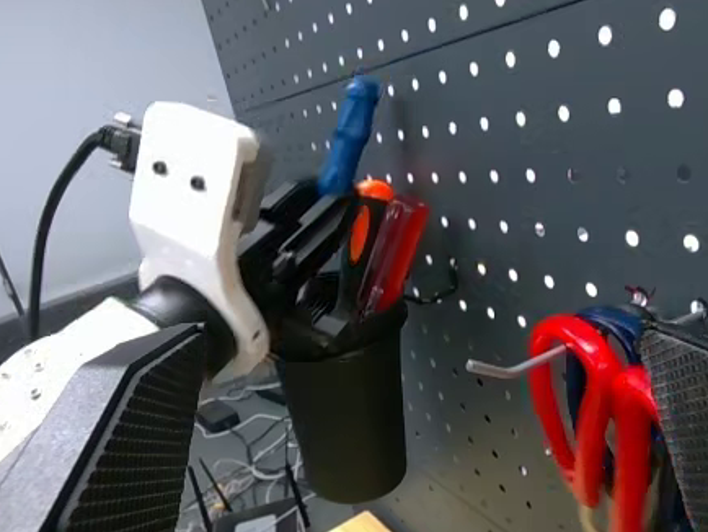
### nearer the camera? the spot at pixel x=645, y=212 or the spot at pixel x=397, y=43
the spot at pixel x=645, y=212

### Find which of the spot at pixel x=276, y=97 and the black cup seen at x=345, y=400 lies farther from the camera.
the spot at pixel x=276, y=97

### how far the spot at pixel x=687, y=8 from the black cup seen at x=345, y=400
22.8 centimetres

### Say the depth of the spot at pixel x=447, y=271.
34.0 centimetres

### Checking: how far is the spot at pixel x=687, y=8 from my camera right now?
17.9 centimetres

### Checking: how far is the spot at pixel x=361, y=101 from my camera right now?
31.3 centimetres

